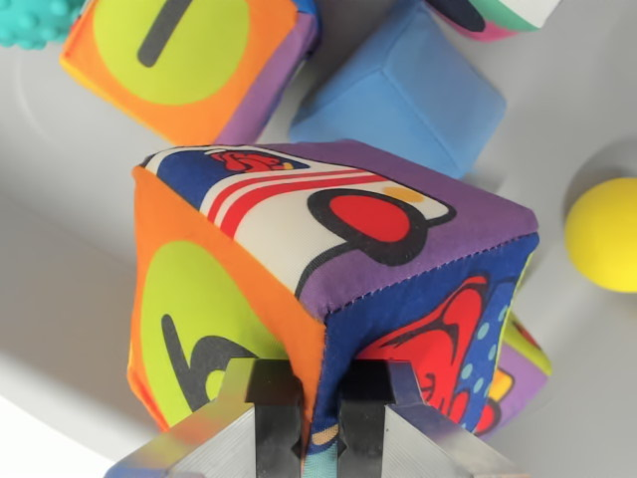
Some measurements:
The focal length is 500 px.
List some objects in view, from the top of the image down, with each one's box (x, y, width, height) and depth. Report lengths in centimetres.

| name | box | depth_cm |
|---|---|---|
| teal spiky ball | [0, 0, 85, 50] | 22.4 |
| yellow ball | [565, 178, 72, 115] | 25.9 |

